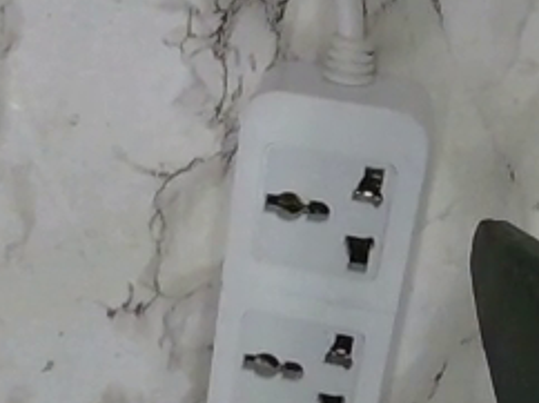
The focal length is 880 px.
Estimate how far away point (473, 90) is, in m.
0.243
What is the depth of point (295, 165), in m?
0.226
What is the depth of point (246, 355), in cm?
24.7
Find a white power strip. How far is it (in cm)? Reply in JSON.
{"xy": [330, 170], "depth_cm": 22.5}
